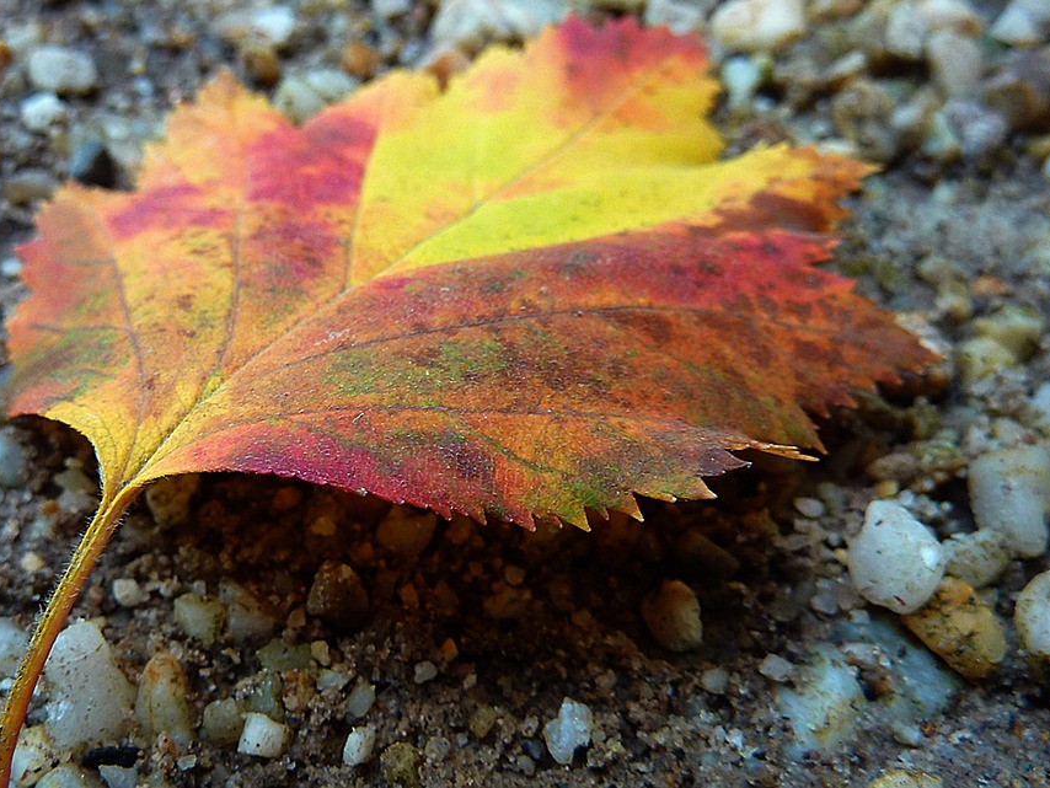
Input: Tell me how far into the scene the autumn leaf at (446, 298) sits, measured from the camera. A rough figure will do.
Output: 8 cm
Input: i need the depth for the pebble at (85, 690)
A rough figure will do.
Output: 8 cm
